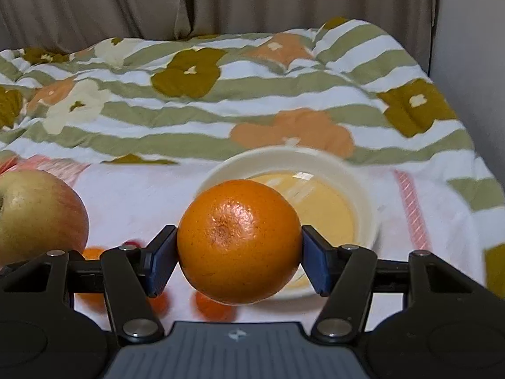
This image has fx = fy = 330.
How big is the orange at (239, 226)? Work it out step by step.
True size ≈ 5.0 cm
Opposite edges: (239, 180), (239, 304)
Size in pixels = 304 − 180 = 124 px
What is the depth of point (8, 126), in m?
0.99
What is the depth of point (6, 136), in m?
0.93
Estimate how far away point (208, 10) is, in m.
1.28
